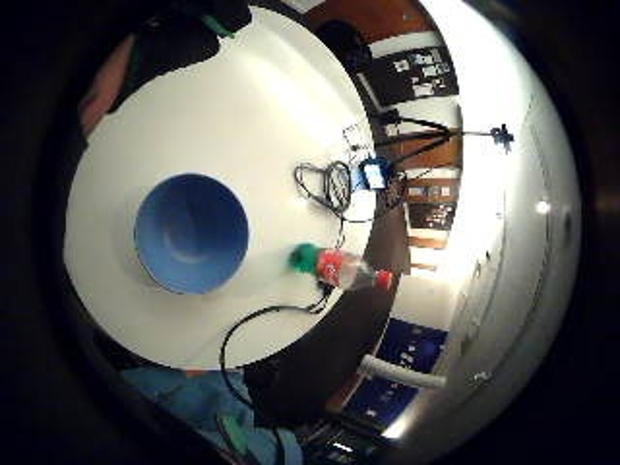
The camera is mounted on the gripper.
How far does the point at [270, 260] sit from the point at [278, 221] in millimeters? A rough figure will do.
84 millimetres.

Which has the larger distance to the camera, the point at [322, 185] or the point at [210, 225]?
The point at [322, 185].

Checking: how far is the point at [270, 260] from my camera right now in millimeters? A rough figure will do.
296 millimetres.

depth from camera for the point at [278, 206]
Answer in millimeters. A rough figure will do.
302 millimetres.

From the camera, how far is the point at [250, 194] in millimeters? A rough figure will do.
256 millimetres.

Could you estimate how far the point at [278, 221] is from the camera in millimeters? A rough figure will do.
306 millimetres.

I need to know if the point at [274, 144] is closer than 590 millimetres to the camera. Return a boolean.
True

